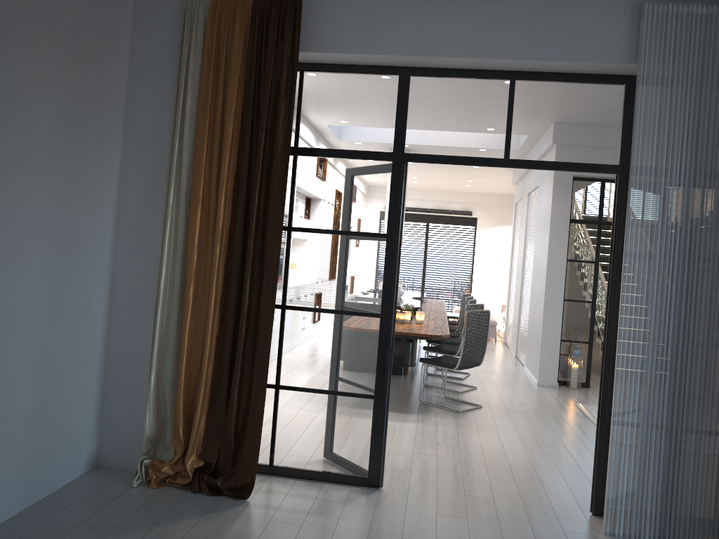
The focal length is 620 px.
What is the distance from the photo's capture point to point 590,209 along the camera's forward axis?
8.05 m

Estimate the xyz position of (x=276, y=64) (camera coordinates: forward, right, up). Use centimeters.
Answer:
(379, -50, 115)

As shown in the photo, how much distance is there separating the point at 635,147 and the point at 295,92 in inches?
83.0

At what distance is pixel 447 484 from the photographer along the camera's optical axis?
4.14m

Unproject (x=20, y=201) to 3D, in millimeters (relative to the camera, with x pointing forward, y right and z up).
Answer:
(3071, -1675, 257)

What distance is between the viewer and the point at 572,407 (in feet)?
22.3

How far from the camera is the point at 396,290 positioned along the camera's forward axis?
3.97 meters

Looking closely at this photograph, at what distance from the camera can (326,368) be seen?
4031mm

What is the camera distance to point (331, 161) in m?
4.05

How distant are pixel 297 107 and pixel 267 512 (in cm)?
248

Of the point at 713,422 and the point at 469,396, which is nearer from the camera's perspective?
the point at 713,422

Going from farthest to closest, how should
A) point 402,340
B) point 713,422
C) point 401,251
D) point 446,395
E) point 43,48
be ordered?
point 401,251
point 402,340
point 446,395
point 713,422
point 43,48

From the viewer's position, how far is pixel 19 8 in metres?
2.96

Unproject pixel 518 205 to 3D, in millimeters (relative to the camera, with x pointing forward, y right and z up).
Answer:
(11603, 2965, 881)

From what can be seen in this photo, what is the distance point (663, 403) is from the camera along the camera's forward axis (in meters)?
3.52

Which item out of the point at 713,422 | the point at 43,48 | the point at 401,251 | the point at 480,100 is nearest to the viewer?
the point at 43,48

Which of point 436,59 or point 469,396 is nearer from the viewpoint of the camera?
point 436,59

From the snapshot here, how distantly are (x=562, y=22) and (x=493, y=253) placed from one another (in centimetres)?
1284

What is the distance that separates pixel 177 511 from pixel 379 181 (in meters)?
2.27

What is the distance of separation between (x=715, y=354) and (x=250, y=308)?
2.68 meters

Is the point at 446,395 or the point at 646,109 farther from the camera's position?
the point at 446,395

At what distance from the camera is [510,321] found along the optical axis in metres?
11.4

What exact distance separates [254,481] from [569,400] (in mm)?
4665
